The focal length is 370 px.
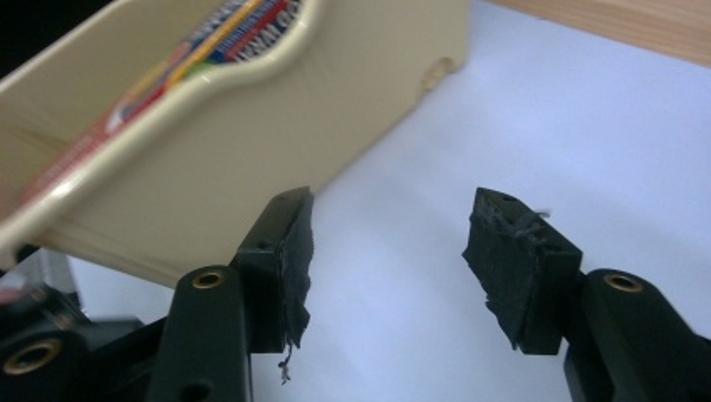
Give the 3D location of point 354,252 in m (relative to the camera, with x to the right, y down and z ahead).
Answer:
(0.000, 0.040, 0.287)

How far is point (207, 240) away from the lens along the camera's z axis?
269 mm

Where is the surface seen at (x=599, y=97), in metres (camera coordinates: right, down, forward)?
(0.194, -0.081, 0.287)

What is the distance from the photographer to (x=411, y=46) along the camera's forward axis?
0.928 ft

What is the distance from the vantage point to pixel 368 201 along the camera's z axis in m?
0.31

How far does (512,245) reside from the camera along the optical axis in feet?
0.27

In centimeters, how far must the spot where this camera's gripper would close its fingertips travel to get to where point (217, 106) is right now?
14.1

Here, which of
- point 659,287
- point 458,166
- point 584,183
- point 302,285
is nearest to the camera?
point 302,285

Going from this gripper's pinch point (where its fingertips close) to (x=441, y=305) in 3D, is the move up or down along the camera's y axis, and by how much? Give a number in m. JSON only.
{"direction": "down", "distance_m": 0.065}

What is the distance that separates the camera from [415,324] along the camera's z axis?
246 millimetres

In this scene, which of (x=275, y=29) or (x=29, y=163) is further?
(x=29, y=163)

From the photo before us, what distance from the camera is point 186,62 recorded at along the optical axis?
0.23m

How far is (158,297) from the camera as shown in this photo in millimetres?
324

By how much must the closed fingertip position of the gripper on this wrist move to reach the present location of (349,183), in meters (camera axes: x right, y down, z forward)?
(-0.013, -0.022, 0.209)

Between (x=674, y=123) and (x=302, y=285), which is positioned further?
(x=674, y=123)

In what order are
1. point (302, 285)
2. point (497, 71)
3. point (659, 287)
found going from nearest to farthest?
point (302, 285) < point (659, 287) < point (497, 71)

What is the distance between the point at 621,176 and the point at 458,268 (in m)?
0.13

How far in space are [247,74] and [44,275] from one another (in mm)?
356

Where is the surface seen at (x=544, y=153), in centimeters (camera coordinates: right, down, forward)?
(14.5, -3.6, 27.8)

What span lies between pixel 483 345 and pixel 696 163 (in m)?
0.19

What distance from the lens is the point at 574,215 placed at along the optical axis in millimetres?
248

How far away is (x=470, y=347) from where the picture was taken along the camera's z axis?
22.8 cm

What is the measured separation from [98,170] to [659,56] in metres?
0.40

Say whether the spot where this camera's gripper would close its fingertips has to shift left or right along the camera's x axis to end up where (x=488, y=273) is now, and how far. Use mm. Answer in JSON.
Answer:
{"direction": "right", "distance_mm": 25}

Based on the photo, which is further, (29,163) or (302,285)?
(29,163)

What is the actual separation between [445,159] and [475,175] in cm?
2.9

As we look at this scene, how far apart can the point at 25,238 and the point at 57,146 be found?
15.2 cm
